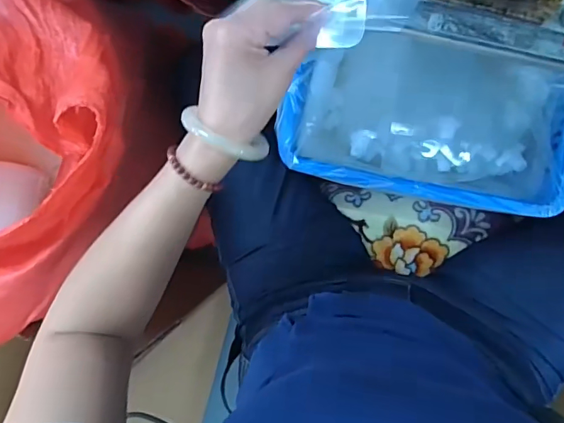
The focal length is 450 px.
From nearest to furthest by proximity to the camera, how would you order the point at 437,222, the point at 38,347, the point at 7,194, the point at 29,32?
the point at 38,347, the point at 29,32, the point at 7,194, the point at 437,222

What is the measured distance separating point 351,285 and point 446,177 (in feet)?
0.799

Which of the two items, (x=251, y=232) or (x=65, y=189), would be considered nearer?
(x=65, y=189)

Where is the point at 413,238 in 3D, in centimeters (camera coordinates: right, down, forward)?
(18.3, 3.6, 61.2)

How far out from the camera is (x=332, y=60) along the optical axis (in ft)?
2.055

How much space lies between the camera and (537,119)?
0.562 meters

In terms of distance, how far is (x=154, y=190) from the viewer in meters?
0.358

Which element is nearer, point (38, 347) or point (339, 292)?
point (38, 347)

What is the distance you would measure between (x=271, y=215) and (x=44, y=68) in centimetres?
29.9

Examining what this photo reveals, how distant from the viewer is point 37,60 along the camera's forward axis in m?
0.472

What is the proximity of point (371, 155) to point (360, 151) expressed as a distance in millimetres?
20

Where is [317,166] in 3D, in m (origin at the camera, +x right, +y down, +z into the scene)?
(0.046, -0.057, 0.553)

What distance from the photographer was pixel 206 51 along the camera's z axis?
31.4cm

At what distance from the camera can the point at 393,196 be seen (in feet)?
2.053

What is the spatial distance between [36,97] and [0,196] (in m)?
0.151

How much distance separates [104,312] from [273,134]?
0.287 metres

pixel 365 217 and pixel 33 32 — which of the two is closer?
pixel 33 32

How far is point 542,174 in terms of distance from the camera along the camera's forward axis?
0.546 m

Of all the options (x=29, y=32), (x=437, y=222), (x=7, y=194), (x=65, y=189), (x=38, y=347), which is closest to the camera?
(x=38, y=347)

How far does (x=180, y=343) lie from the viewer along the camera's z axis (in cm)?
90.7

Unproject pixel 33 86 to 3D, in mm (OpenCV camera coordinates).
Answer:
(-247, -126, 453)

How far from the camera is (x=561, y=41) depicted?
36.1cm

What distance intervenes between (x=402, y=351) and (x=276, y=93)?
0.223 m
